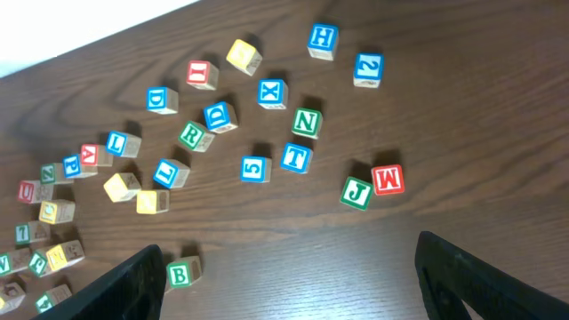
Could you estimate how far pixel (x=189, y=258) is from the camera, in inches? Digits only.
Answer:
15.2
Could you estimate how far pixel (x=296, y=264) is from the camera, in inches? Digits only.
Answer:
14.3
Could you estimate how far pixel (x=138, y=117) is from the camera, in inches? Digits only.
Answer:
17.0
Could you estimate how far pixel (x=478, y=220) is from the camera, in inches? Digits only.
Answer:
12.4
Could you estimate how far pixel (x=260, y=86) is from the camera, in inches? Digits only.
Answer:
13.9
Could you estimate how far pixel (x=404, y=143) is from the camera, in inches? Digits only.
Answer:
13.3
